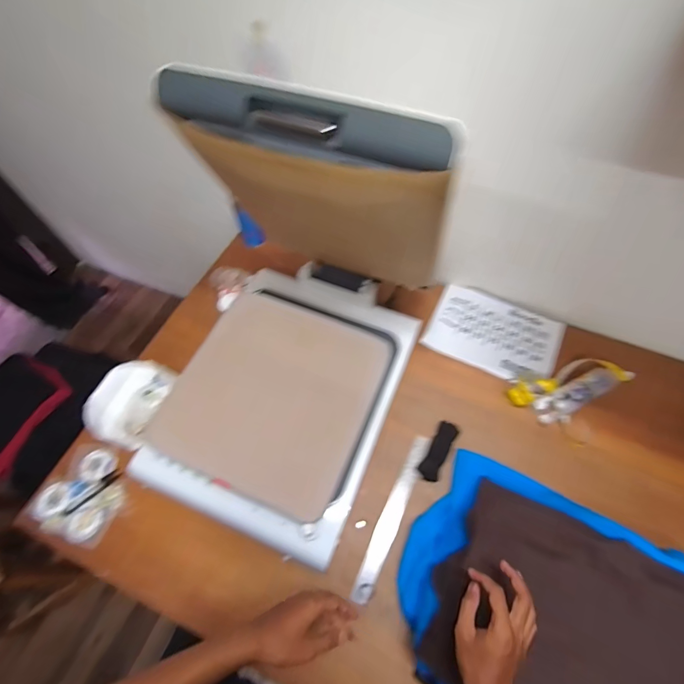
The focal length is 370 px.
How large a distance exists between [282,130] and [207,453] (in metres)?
0.580

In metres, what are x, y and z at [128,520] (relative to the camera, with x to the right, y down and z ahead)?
(-0.429, 0.359, 0.737)

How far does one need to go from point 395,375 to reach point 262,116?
0.524 meters

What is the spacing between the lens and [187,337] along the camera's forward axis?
962 millimetres

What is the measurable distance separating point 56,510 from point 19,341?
1500mm

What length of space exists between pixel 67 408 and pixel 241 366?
2.279 feet

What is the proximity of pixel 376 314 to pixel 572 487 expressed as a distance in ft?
1.780

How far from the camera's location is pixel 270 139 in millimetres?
498

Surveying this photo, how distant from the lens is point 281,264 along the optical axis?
1.130m

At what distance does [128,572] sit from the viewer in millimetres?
716

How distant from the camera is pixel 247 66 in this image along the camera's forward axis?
29.38 inches

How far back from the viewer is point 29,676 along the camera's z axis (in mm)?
1227

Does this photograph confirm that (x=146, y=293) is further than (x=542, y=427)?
Yes

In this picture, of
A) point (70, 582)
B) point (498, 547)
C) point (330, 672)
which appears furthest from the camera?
point (70, 582)

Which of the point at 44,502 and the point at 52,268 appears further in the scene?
the point at 52,268

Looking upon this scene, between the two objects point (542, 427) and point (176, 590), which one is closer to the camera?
point (176, 590)

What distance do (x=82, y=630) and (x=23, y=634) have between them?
18.4 centimetres

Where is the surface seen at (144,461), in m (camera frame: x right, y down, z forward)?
(-0.382, 0.232, 0.713)

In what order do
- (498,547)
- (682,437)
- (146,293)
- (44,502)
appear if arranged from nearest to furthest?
(498,547) → (44,502) → (682,437) → (146,293)

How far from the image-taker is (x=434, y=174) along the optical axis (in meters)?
0.431

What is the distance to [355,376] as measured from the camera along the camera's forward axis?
2.439ft

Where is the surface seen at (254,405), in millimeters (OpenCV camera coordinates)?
(-176, 129, 741)

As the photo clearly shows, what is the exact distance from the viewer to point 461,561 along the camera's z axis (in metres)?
0.606
